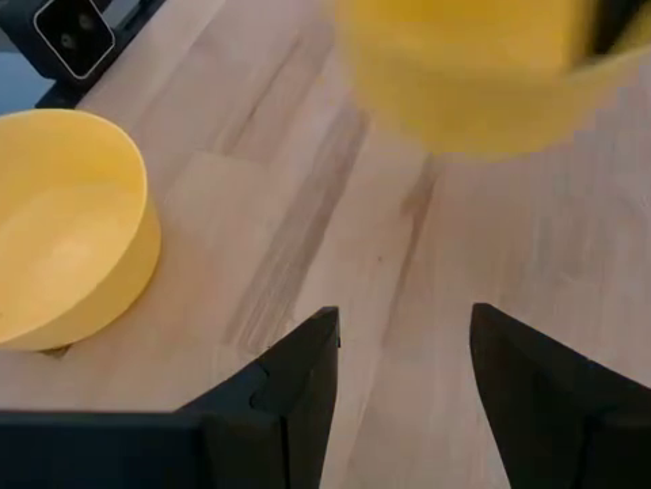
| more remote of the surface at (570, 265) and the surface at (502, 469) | The surface at (570, 265) |
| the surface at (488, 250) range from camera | 22.1 cm |
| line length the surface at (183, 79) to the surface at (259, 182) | 10.3 cm |
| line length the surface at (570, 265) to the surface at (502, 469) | 10.4 cm |
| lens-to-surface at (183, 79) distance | 29.9 cm |
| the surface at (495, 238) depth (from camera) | 22.4 cm |
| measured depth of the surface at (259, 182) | 25.3 cm |
